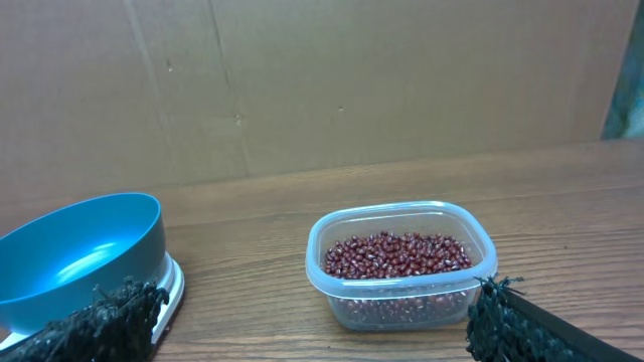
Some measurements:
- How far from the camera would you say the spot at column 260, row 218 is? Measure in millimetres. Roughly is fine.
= 496
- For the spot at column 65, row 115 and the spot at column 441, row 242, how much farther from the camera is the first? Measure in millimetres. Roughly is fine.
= 281
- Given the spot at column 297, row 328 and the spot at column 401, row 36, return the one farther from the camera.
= spot at column 401, row 36
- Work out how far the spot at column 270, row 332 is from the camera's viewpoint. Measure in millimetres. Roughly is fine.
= 305
